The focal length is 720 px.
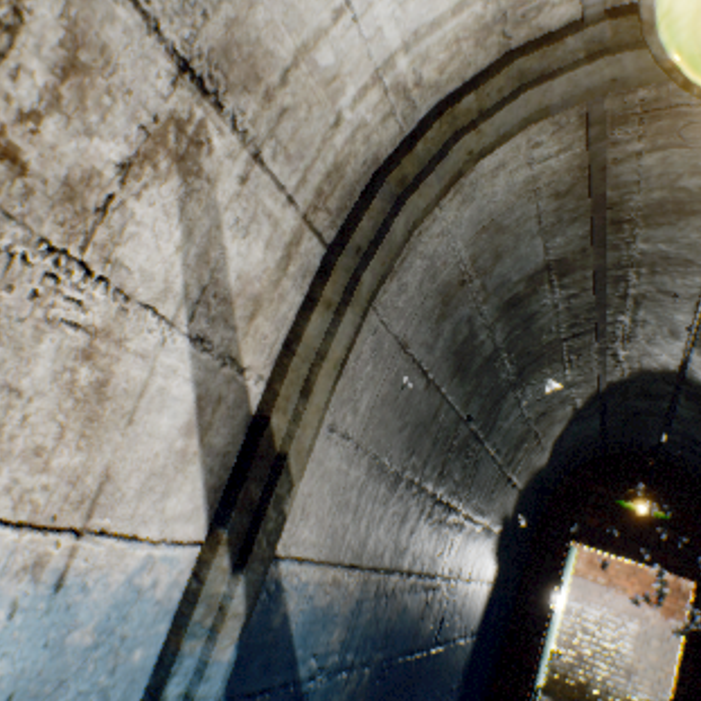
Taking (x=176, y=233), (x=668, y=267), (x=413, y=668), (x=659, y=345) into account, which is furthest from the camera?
(x=659, y=345)

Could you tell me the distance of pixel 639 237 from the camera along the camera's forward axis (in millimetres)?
2594

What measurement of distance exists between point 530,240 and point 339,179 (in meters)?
1.12

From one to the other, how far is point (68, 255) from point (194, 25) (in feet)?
1.24

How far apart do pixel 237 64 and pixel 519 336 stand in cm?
222

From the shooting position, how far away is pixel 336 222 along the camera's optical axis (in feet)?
5.18

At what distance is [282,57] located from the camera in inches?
47.8

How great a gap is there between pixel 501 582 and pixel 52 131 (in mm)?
5160

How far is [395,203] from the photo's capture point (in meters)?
1.68

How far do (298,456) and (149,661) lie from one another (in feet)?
1.57

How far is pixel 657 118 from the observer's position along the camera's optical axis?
6.32 ft

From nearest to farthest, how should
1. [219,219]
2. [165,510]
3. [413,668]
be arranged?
[219,219], [165,510], [413,668]

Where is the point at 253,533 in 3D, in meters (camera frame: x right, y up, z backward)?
(-0.19, -0.37, -1.54)

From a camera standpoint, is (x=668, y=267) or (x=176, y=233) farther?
(x=668, y=267)

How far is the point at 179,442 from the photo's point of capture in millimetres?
1317

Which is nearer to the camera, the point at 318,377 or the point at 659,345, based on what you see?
the point at 318,377

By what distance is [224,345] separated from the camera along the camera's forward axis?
1365 millimetres

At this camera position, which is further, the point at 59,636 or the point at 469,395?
the point at 469,395

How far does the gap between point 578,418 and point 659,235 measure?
104 inches

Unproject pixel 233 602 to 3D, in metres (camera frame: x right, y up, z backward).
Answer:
(-0.23, -0.50, -1.52)

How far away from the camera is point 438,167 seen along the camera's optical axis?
5.51ft

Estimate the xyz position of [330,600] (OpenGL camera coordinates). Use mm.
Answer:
(-50, -735, -2203)

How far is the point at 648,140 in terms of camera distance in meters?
2.03
